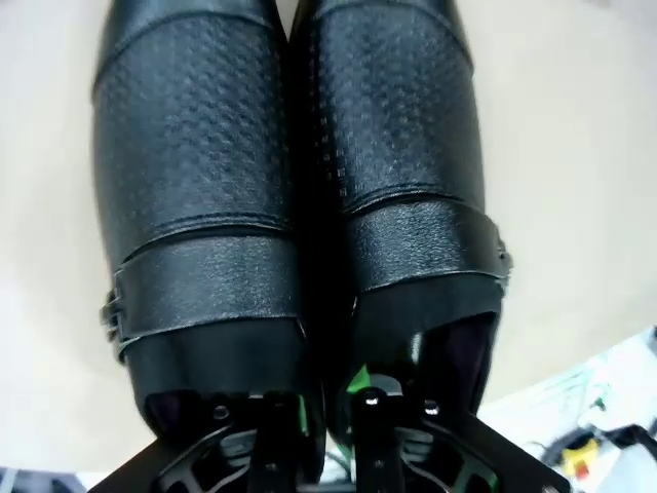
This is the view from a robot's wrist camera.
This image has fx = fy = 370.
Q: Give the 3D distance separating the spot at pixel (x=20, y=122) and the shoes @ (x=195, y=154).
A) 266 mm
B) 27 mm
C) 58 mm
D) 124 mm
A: D
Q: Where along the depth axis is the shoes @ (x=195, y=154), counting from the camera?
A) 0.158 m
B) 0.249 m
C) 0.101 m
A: C
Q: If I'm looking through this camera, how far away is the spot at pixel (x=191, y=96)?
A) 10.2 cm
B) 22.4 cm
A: A
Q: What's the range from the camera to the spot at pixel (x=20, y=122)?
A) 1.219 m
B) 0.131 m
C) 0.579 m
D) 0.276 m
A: B
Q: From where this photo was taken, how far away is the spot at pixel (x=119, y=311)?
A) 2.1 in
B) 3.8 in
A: B
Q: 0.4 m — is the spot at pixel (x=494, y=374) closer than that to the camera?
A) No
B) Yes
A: B
